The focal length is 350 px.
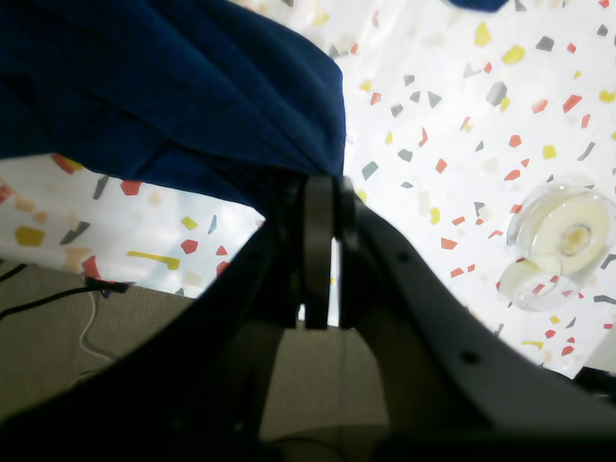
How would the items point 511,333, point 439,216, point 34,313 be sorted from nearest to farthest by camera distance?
1. point 439,216
2. point 511,333
3. point 34,313

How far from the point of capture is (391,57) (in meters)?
0.197

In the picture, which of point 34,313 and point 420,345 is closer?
point 420,345

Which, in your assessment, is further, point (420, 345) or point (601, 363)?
point (601, 363)

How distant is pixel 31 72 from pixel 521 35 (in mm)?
259

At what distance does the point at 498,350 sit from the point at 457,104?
0.194 m

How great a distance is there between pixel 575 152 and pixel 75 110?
30.4 cm

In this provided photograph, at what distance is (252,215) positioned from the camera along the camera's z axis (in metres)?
0.219

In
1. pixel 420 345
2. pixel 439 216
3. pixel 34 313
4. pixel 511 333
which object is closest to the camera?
pixel 420 345

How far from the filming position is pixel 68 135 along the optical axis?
174 mm

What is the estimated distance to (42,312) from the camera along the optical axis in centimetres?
99.2

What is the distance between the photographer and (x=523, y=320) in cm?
29.1

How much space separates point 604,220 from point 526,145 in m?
0.079

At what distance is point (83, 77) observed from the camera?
16.2 centimetres

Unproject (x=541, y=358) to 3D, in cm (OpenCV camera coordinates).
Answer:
(21.4, 11.6, 30.8)

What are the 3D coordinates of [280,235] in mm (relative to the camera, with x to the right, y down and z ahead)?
(-7, 1, 89)

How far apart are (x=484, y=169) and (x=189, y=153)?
186mm

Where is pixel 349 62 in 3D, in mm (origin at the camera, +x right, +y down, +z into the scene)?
(23, -93, 194)

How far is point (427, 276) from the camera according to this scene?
7.3 centimetres

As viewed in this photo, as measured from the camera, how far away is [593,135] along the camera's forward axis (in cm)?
23.4

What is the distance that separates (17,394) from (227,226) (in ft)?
4.153

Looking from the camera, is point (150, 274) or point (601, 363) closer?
point (150, 274)

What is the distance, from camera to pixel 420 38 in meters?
0.195
